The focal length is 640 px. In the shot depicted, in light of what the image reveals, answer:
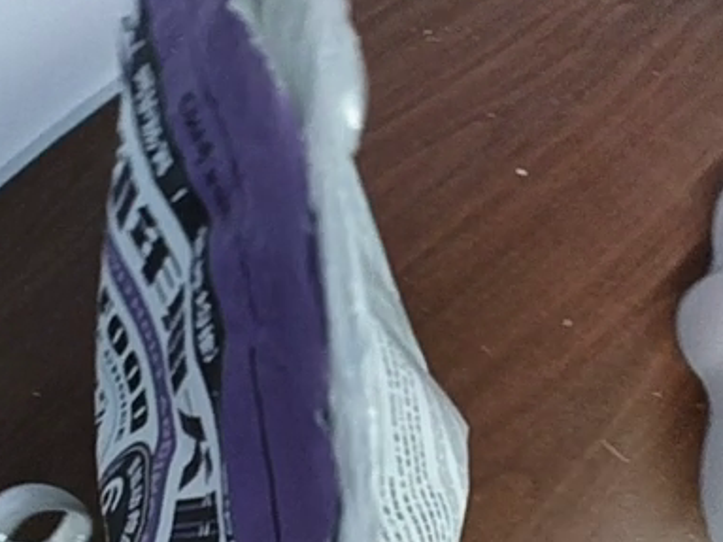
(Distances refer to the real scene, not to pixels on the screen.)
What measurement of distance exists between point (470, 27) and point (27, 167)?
1.263 feet

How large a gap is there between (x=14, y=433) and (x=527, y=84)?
1.473ft

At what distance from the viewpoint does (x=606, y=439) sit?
34.5 cm

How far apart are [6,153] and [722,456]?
582 millimetres

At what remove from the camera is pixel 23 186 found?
0.47 m

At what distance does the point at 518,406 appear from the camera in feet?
1.18

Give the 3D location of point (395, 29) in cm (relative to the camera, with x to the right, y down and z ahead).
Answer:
(2.9, -20.0, 50.1)

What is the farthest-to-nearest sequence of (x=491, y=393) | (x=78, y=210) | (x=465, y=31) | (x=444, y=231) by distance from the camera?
(x=465, y=31)
(x=78, y=210)
(x=444, y=231)
(x=491, y=393)

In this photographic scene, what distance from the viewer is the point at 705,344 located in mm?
344

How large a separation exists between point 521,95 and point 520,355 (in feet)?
0.67

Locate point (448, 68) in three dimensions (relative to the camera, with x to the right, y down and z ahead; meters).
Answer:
(0.068, -0.157, 0.477)

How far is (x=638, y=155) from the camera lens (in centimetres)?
42.8

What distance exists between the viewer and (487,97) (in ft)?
1.51

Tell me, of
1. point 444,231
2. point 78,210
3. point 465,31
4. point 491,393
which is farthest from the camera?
point 465,31

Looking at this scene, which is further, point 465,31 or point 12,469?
point 465,31

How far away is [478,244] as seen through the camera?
16.02 inches

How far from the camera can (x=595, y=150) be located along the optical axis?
433 millimetres

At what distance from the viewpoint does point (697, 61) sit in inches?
18.37

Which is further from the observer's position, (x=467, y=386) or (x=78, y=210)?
(x=78, y=210)

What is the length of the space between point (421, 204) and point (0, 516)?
31.5 cm

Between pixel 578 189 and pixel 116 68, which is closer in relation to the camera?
pixel 578 189

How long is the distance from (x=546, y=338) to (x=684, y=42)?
1.009ft

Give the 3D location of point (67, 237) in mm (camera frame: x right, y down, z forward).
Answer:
(-219, -28, 441)
